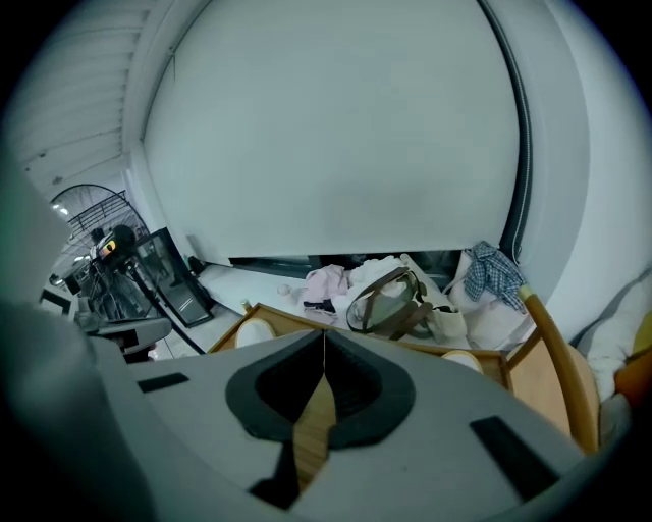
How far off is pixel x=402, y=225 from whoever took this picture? approximately 21.6 inches
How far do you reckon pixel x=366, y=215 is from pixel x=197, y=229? approximately 55.5 inches
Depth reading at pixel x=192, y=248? approximately 61.6 inches
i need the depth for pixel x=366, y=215 approximately 22.7 inches
